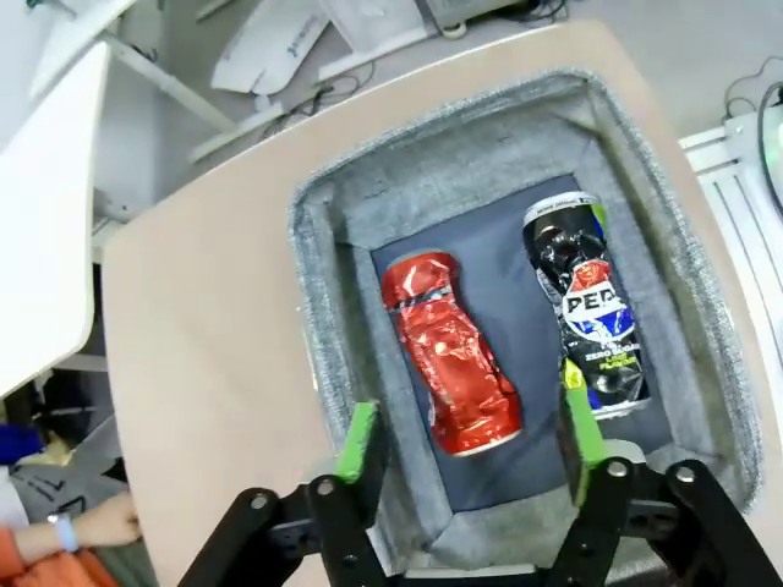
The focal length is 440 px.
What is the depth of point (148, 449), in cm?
38.8
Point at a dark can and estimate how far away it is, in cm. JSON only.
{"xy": [592, 324], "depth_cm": 23.4}
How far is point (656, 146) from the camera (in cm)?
27.8
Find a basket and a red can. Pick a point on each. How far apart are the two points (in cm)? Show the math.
Basket: at (316, 366), depth ≈ 25.2 cm
Red can: at (453, 366), depth ≈ 26.3 cm
Gap across the image ≈ 8.1 cm
Depth gap = 26.3 − 25.2 = 1.1 cm
Distance = √(gap across the image² + depth gap²) = √(8.1² + 1.1²) = 8.2 cm
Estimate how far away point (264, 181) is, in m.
0.387
